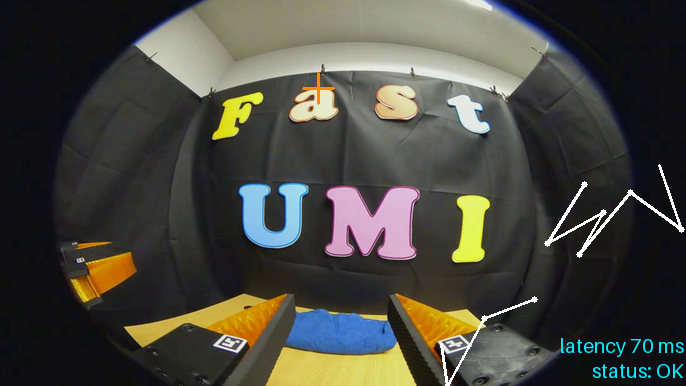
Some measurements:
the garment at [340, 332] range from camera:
52.1cm
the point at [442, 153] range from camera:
75.1cm
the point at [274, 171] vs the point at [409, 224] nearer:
The point at [409, 224]
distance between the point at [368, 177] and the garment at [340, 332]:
66.8cm
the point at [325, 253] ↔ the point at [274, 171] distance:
45.6cm
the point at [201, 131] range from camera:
87.0cm
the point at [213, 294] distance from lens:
77.0cm
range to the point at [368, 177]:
76.0cm
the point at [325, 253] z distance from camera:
74.5cm
